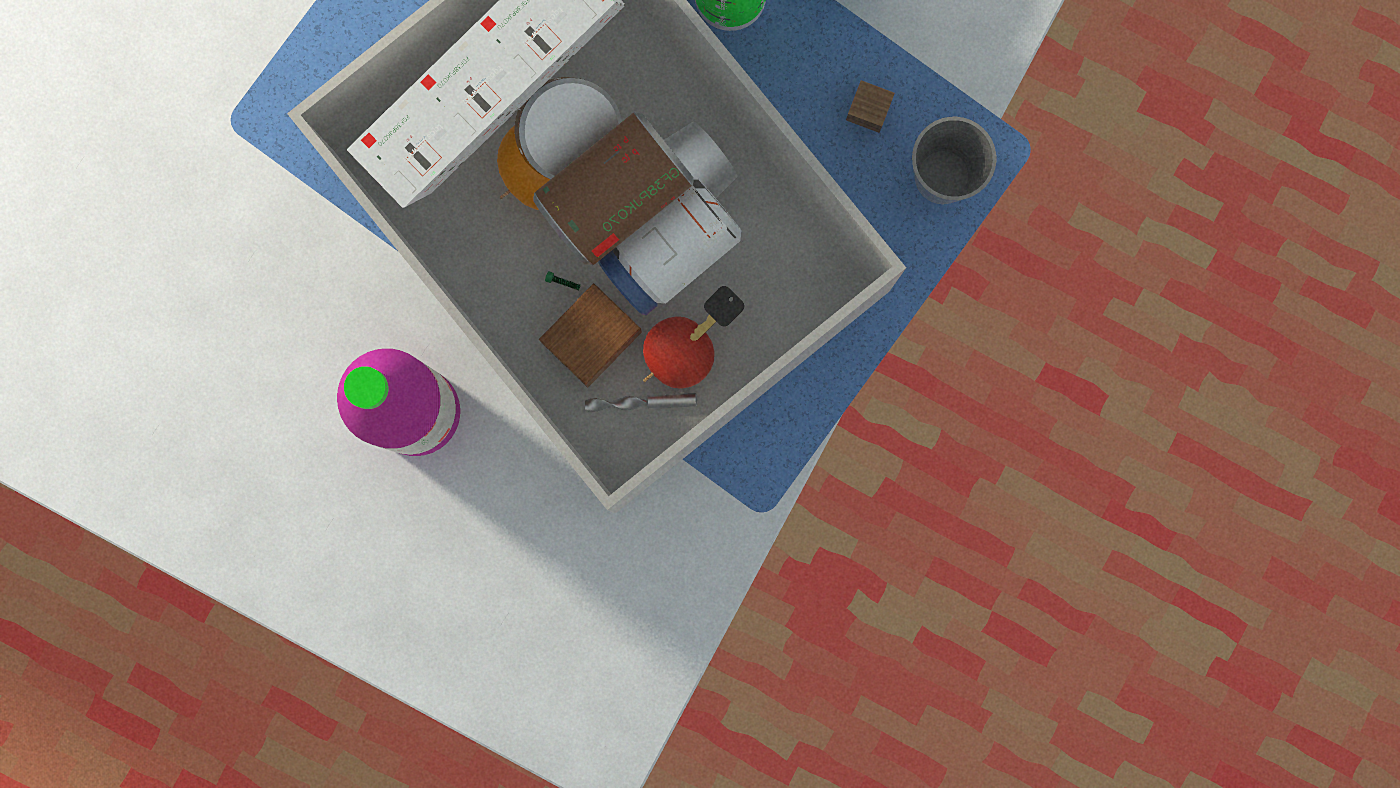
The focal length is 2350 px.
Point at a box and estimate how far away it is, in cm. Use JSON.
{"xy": [474, 91], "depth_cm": 173.1}
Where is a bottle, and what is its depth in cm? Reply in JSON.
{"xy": [398, 403], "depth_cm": 176.2}
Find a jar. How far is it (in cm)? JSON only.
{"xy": [671, 249], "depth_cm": 186.3}
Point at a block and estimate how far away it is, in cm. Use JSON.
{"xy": [870, 106], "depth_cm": 198.1}
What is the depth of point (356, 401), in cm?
169.5
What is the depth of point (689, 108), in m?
2.009
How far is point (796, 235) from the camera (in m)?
2.002
